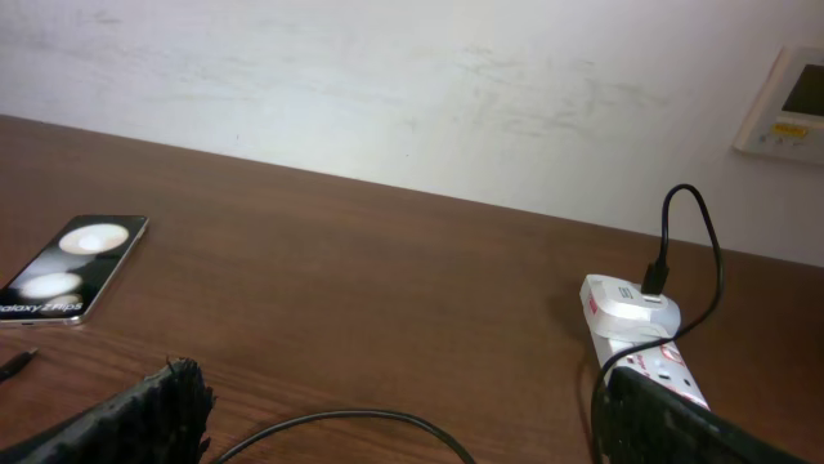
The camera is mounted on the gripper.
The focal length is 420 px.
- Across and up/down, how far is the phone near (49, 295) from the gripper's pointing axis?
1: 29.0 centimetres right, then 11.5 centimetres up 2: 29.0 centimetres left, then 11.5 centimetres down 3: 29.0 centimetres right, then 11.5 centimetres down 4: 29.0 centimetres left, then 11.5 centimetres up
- 2
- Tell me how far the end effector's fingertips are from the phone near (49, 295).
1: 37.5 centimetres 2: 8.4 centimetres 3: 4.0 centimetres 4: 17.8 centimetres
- 1
